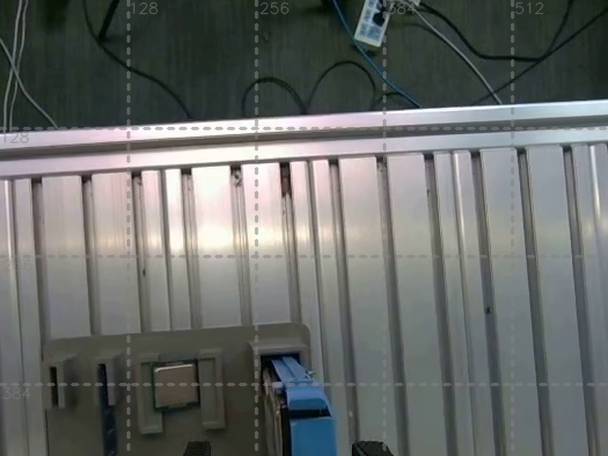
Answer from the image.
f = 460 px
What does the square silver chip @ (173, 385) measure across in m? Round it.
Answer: 0.03 meters
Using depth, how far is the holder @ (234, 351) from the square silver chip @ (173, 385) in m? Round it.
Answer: 0.05 meters
